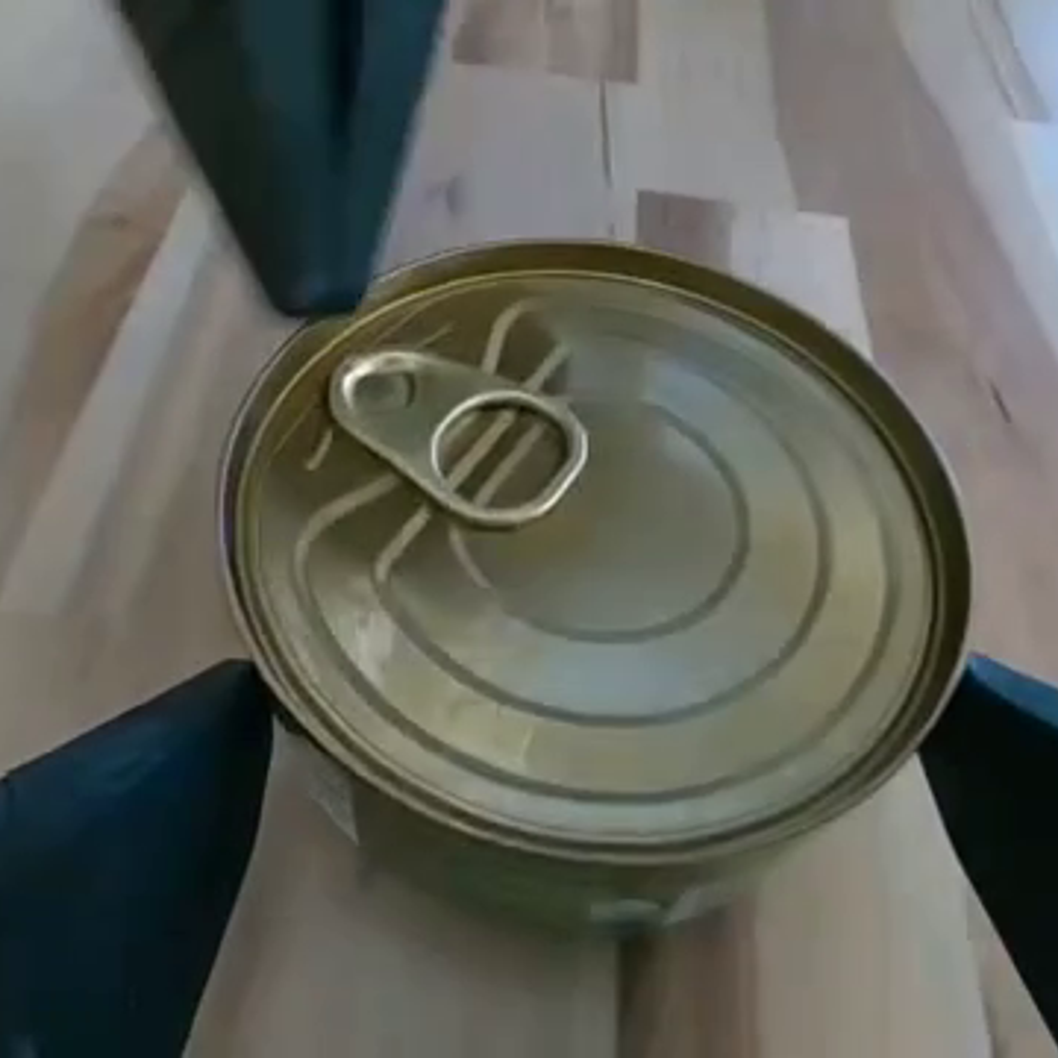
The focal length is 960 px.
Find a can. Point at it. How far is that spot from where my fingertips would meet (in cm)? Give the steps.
Where the fingertips would meet: pixel (604, 692), depth ≈ 10.9 cm
Can: pixel (586, 574), depth ≈ 9.9 cm
Forward = object depth - fingertip depth = 9.9 - 10.9 = -1.0 cm
Right of the fingertips ≈ -0.3 cm
Down from the fingertips ≈ -1.4 cm
Total distance = √(forward² + right² + down²) = √((-1.0)² + (-0.3)² + (-1.4)²) = 1.7 cm
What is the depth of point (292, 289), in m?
0.109
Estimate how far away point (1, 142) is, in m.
0.188
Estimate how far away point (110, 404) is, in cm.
15.1
